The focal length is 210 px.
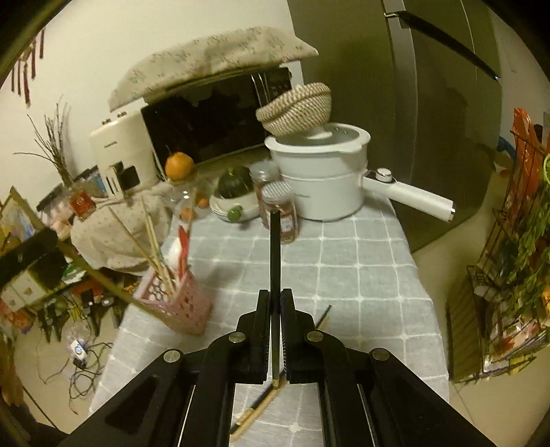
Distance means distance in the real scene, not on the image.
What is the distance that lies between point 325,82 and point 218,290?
773mm

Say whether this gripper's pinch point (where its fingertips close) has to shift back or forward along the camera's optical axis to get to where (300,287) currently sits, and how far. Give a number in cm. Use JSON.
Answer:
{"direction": "forward", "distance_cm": 23.0}

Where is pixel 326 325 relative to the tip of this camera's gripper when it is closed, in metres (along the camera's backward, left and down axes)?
(-0.169, -0.074, 0.090)

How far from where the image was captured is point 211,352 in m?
0.070

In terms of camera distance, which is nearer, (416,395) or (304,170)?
(416,395)

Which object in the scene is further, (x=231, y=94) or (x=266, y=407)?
(x=231, y=94)

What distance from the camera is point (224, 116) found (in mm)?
515

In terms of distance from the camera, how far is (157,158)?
520mm

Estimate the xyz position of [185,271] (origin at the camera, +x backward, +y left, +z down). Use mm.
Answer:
(-291, 134, 43)

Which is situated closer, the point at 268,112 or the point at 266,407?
the point at 266,407

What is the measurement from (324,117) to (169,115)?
1.366 feet

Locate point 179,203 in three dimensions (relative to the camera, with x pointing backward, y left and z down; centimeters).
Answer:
(-55.4, 27.7, -11.1)

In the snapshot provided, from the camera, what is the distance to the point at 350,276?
355 mm

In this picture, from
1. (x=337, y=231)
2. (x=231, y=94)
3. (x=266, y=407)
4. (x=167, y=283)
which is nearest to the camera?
(x=266, y=407)

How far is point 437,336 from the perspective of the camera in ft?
0.756

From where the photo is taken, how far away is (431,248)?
729 millimetres

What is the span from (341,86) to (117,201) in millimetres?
867

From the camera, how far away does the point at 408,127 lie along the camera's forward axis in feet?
1.260

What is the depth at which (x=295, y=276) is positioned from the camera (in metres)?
0.379

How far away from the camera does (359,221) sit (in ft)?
1.487

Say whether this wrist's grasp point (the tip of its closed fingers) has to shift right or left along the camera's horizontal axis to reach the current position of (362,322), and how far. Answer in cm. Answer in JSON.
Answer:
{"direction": "right", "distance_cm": 12.9}

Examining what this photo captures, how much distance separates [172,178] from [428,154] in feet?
2.234

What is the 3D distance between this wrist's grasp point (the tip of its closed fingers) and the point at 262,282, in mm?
256

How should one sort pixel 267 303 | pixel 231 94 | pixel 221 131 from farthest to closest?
1. pixel 221 131
2. pixel 231 94
3. pixel 267 303

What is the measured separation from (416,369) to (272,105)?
515 mm

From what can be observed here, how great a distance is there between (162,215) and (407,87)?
79.4cm

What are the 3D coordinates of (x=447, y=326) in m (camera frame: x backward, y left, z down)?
(-0.481, -0.557, 0.274)
